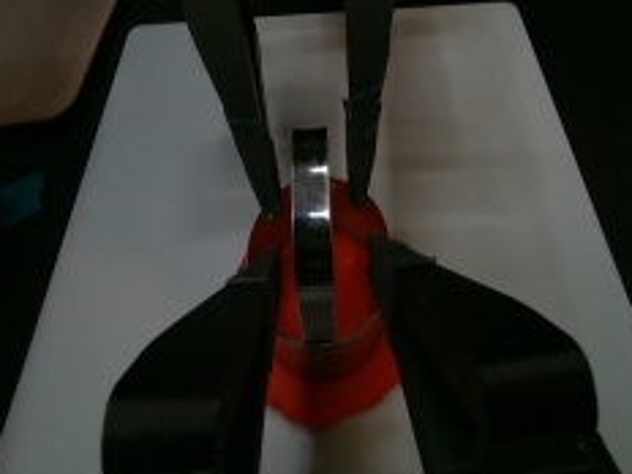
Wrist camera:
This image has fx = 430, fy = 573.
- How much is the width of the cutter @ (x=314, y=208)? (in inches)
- 0.4 inches
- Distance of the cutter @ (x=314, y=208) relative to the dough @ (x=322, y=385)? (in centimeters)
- 7.1 centimeters
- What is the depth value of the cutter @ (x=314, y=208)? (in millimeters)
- 118 millimeters
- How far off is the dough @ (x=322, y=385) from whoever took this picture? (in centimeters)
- 16.5 centimeters
